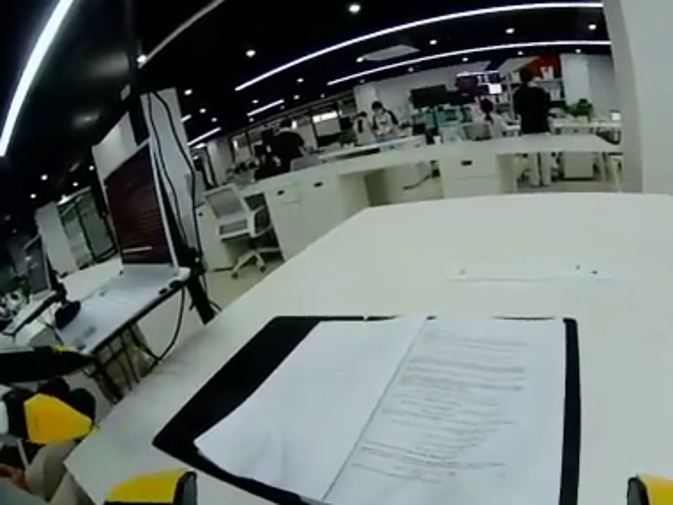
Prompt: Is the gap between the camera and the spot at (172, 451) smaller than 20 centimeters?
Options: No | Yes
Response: No

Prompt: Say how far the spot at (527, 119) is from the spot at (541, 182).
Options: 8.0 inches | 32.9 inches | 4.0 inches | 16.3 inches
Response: 32.9 inches

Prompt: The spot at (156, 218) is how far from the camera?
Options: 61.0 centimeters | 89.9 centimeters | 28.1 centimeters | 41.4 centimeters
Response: 61.0 centimeters

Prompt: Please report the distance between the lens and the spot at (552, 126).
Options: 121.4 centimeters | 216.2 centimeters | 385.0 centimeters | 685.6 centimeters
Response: 385.0 centimeters

